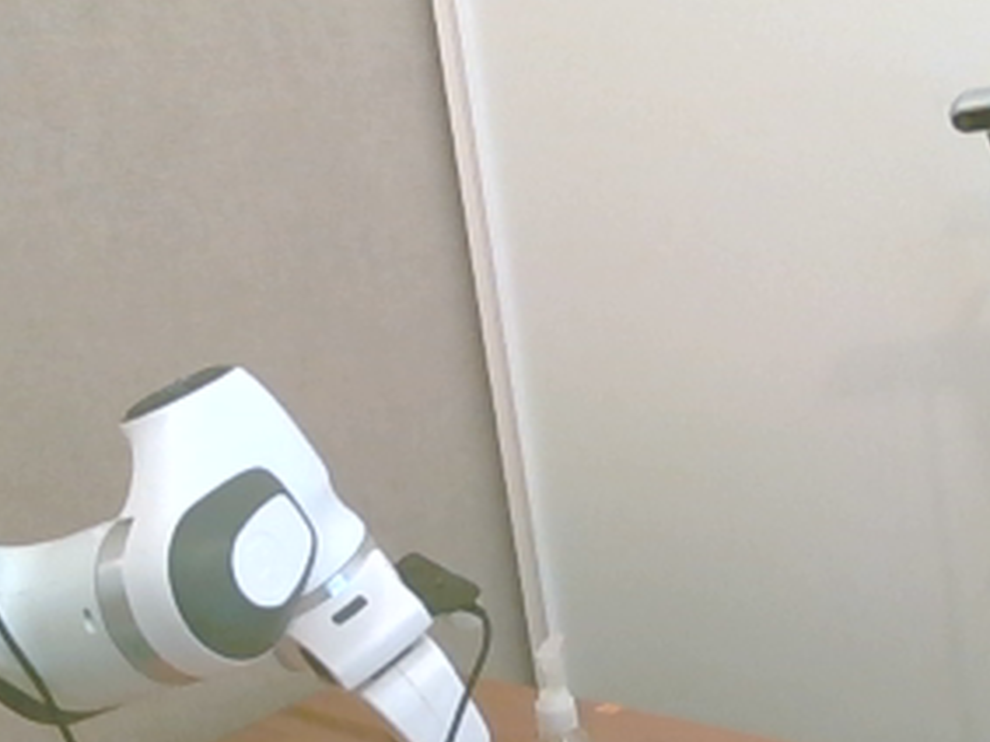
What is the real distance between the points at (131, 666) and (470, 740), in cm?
19.0
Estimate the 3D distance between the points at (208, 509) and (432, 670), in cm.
15.6
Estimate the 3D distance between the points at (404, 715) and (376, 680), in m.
0.025
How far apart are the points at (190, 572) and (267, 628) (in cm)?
5.0
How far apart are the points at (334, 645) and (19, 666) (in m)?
0.161
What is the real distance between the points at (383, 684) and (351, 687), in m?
0.017
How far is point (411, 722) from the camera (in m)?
0.768
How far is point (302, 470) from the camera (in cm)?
77.6
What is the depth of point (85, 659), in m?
0.705
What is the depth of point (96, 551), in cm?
70.9
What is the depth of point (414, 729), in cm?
76.9
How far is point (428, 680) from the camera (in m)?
0.771
